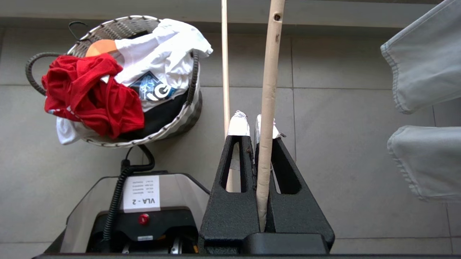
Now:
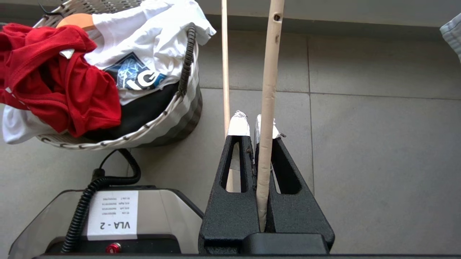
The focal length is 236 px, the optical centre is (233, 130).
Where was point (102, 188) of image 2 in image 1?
[131, 174]
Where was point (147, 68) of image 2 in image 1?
[160, 82]
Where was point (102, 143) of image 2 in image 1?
[132, 142]
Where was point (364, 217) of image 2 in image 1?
[336, 189]
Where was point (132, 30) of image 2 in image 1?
[146, 51]
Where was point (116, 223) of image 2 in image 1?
[144, 200]
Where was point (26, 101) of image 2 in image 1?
[81, 116]
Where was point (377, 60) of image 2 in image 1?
[351, 57]
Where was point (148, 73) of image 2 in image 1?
[162, 86]
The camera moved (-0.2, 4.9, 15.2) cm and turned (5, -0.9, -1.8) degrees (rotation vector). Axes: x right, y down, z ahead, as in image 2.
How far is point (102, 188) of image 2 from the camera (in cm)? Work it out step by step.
Match in image 1: (131, 174)
Lens distortion: small
Corrected for the turn = (131, 174) rotated by (-5, 0.9, 1.8) degrees = (132, 192)
Parallax in x = 132 - 102 = 30 px
Pixels from centre = 132 - 233 = -101 px
Depth = (focal length * move right - pixels from centre * move ahead) / parallax = (236 * (-0.2) - (-101) * 15.2) / 30 = (-47.2 - (-1535.2)) / 30 = 1488 / 30 = 49.6 cm
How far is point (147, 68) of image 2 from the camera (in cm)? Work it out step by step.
Match in image 1: (160, 82)
Lens distortion: small
Corrected for the turn = (160, 82) rotated by (-5, 0.9, 1.8) degrees = (166, 101)
Parallax in y = 101 - 68 = 33 px
Pixels from centre = 101 - 130 = -29 px
Depth = (focal length * move down - pixels from centre * move ahead) / parallax = (236 * 4.9 - (-29) * 15.2) / 33 = (1156.4 - (-440.8)) / 33 = 1597.2 / 33 = 48.4 cm
